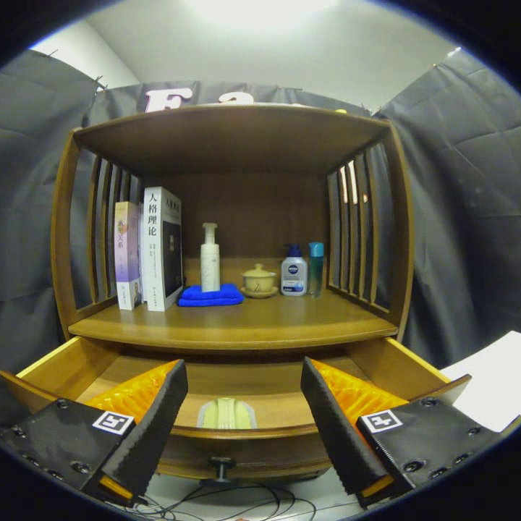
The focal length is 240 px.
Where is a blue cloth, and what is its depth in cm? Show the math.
Pixel: (195, 299)
Opposite edges: (180, 296), (241, 293)
Apparent span = √((241 − 180)² + (296 − 293)²) = 61 px
Actual span ≈ 12.7 cm
Distance from the camera = focal length × actual span ÷ apparent span = 240 × 12.7 ÷ 61 = 50.0 cm
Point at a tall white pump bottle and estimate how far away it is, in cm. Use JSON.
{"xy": [208, 248], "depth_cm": 52.6}
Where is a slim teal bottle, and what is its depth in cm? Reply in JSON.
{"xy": [315, 279], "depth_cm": 53.3}
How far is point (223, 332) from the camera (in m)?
0.33
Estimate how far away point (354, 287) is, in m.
0.48
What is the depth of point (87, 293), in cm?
77.5
